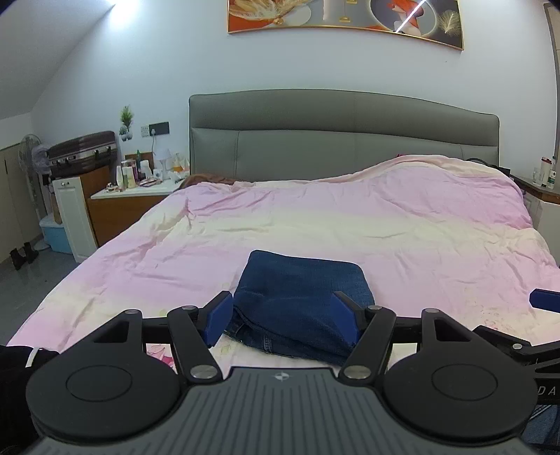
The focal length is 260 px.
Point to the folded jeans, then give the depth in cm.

(301, 301), 48.2 centimeters

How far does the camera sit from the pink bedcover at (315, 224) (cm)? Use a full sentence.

The camera's distance to the pink bedcover at (315, 224) comes out to 82.7 centimeters.

